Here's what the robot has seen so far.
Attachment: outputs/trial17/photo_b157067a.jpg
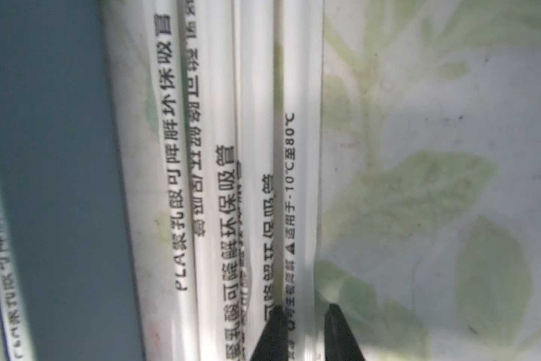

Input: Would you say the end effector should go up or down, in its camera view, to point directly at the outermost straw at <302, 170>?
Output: up
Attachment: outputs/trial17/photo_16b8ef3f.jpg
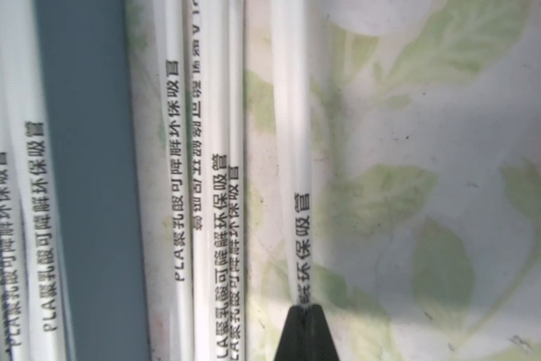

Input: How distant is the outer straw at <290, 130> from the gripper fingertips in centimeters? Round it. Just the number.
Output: 6
